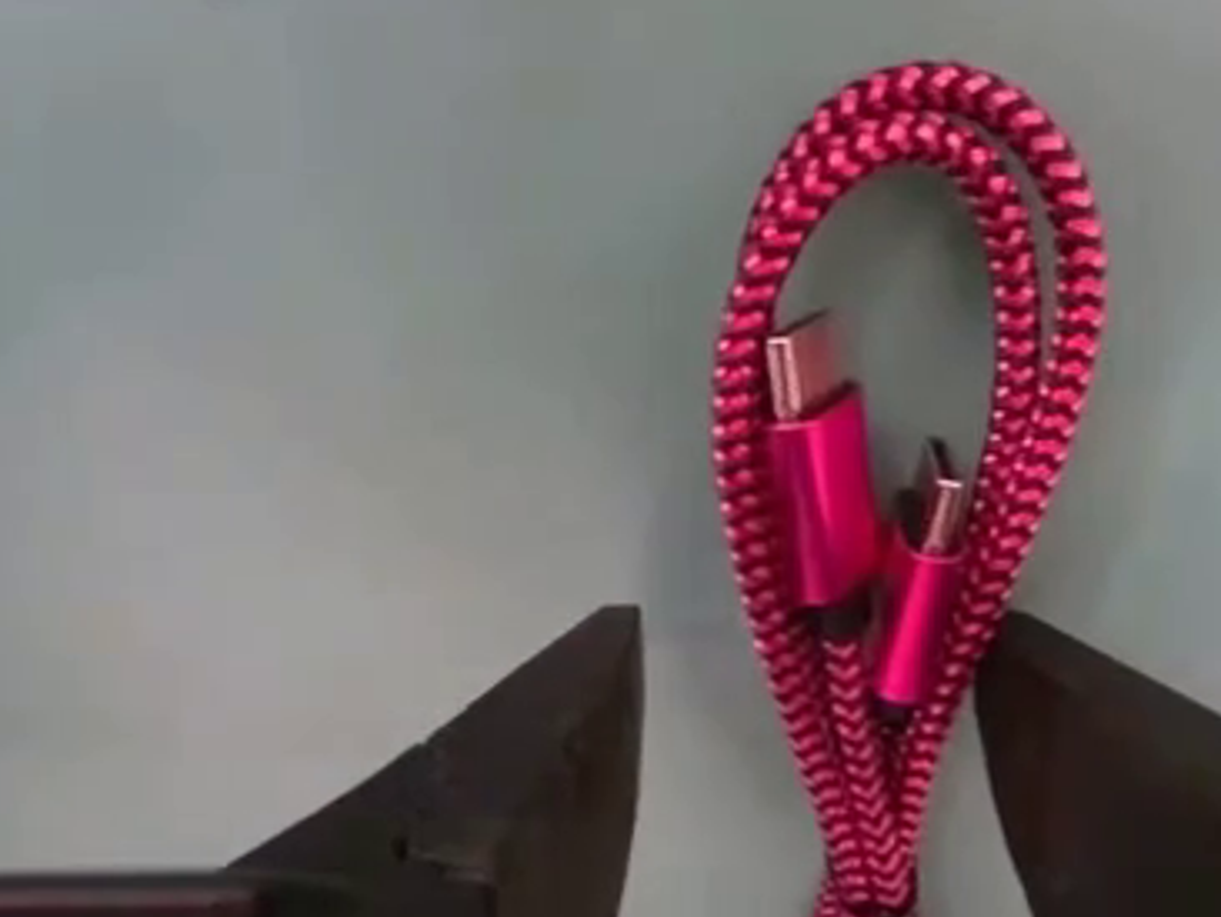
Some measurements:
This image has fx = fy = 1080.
1. The length of the magenta connector at (x=815, y=441) is what?
It's 2.4 centimetres long.
2. If I'm looking through this camera, how far away is the magenta connector at (x=815, y=441)?
About 8.7 centimetres from the camera.
